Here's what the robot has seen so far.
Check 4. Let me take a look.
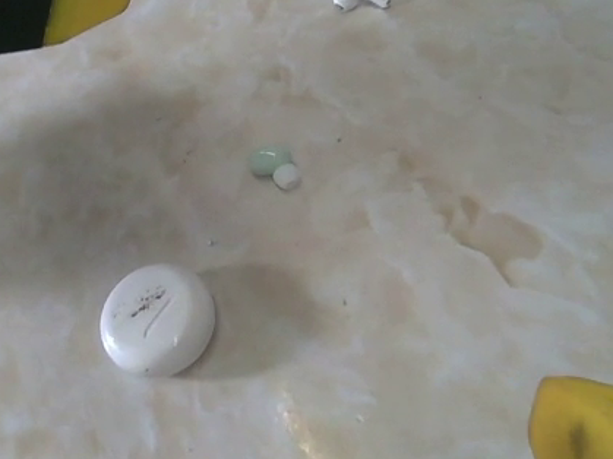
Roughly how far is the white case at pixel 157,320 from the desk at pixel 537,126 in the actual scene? around 7.8 inches
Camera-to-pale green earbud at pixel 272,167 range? around 11.2 inches
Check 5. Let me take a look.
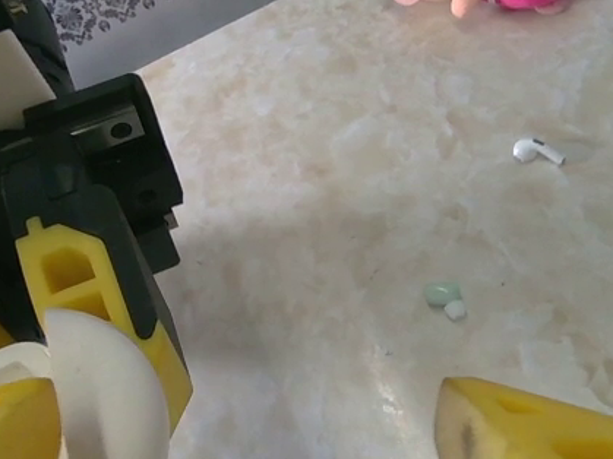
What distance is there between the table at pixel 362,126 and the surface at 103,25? around 14.1 inches
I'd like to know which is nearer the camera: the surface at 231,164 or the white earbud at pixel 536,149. the white earbud at pixel 536,149
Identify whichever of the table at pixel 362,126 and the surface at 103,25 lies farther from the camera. the surface at 103,25
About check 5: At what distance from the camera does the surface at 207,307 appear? around 16.7 inches
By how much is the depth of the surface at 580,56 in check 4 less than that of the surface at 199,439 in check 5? 2.6 inches
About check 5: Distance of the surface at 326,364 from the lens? around 14.8 inches
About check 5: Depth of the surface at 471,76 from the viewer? around 19.1 inches
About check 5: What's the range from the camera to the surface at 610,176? around 15.6 inches
